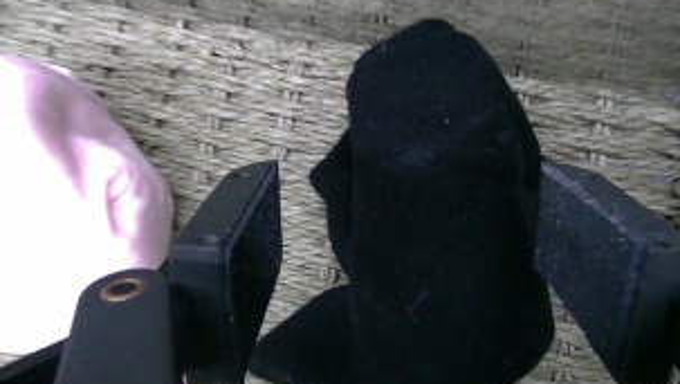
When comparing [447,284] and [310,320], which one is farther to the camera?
[310,320]

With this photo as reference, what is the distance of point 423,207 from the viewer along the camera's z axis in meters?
0.104

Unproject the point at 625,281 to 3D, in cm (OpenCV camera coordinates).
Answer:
(4.1, 1.3, 6.9)

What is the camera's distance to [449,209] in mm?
104

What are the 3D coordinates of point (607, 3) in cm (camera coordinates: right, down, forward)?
(9.4, -6.6, 16.2)

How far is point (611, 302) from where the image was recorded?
7.2 cm

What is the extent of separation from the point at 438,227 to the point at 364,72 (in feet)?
0.132

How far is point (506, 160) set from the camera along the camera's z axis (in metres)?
0.104

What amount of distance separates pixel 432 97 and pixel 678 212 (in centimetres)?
10.7

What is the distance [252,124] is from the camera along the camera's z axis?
0.575 ft

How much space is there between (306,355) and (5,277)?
82 millimetres

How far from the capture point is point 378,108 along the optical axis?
11.0cm

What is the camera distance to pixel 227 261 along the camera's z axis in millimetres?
72

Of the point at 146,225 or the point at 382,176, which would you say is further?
the point at 146,225

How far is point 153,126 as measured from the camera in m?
0.179

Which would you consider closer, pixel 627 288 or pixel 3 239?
pixel 627 288

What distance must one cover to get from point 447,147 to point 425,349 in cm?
4.3

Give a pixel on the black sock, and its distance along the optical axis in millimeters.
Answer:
(436, 223), 104 millimeters
